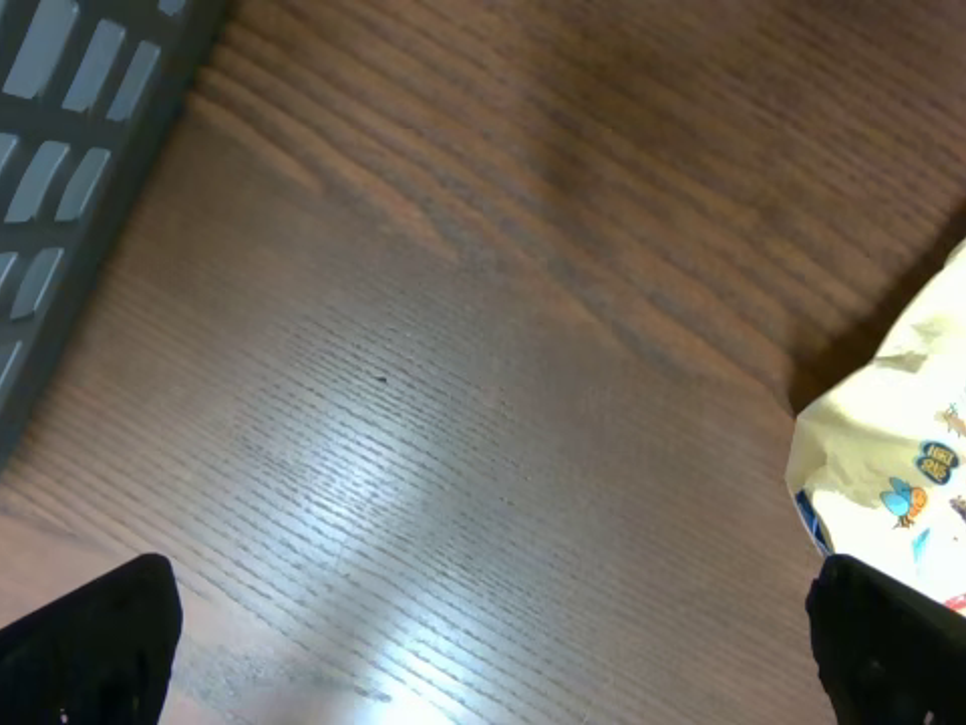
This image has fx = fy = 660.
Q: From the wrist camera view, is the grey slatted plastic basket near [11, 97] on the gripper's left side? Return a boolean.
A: true
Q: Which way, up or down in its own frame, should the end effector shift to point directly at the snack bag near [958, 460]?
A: down
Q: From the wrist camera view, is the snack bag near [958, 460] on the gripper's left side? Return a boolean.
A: false
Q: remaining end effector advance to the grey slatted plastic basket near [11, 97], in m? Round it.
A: 0.09 m
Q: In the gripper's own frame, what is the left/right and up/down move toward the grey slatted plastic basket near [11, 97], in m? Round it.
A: left 0.11 m / up 0.06 m
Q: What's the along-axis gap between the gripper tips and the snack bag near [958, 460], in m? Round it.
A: 0.11 m
